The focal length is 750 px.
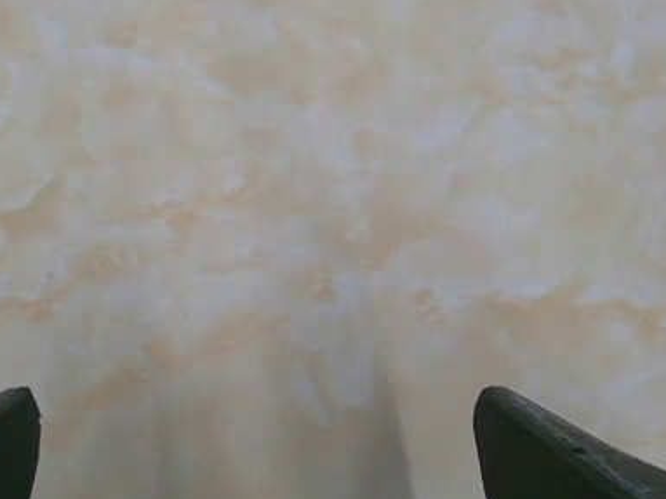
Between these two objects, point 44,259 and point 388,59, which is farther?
point 388,59

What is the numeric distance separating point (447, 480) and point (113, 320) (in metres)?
0.10

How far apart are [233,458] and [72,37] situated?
138mm

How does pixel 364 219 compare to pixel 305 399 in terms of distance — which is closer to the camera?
pixel 305 399

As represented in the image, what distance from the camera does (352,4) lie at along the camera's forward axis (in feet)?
0.82

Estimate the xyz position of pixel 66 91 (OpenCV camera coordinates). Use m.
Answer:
(-0.080, -0.047, 0.223)

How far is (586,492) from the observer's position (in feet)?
0.33

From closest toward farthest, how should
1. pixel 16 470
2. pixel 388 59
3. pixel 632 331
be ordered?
1. pixel 16 470
2. pixel 632 331
3. pixel 388 59

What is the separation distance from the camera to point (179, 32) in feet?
0.78

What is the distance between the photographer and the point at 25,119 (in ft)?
0.71

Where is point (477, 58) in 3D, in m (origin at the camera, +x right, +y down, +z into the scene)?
(0.045, -0.060, 0.248)

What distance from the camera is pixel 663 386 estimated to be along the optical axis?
0.21 m

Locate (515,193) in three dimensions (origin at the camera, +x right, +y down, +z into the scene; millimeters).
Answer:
(53, -16, 229)

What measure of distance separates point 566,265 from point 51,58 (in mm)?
165

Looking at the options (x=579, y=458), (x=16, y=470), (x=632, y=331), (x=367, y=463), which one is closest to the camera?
(x=579, y=458)

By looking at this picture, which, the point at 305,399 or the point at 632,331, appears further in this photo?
the point at 632,331

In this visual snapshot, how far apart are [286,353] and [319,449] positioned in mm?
27

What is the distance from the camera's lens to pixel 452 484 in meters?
0.19

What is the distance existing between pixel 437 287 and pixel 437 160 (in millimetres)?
41

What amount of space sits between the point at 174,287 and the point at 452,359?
78mm

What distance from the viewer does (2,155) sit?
0.21 meters

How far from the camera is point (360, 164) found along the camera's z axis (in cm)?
22.6

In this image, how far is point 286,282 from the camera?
20.7 cm
